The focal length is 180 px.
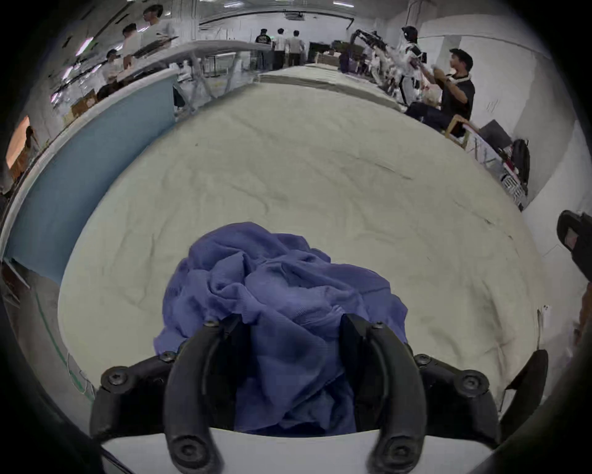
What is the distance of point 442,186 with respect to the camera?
33.8 cm

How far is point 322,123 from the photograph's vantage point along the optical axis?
394 mm

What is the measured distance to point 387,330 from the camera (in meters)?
0.075

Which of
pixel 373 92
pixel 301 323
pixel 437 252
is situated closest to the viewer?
pixel 301 323

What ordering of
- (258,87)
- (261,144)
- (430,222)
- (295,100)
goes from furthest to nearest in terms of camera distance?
(258,87) → (295,100) → (261,144) → (430,222)

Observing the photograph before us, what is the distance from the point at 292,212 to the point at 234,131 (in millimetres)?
258

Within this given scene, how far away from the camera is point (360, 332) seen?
0.260ft

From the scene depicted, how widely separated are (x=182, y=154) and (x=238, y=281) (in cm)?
31.0

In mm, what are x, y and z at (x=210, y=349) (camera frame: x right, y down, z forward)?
(-38, 50, 62)

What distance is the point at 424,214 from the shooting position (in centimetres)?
26.8

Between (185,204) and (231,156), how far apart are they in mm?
124

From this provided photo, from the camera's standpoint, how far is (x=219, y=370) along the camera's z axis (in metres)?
0.061

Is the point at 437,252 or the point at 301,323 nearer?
the point at 301,323

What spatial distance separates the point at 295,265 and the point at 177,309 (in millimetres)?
94

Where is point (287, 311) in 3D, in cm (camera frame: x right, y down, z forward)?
(-0.5, 4.2, 9.5)

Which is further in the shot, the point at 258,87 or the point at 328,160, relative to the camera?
the point at 258,87

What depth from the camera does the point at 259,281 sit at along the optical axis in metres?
0.109

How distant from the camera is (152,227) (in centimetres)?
18.8

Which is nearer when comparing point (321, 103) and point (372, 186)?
point (372, 186)

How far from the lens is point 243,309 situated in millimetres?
96

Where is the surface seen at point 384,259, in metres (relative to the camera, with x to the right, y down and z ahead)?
(0.116, 0.028, 0.209)

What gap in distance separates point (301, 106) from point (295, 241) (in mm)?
527

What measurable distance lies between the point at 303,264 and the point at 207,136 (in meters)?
0.365
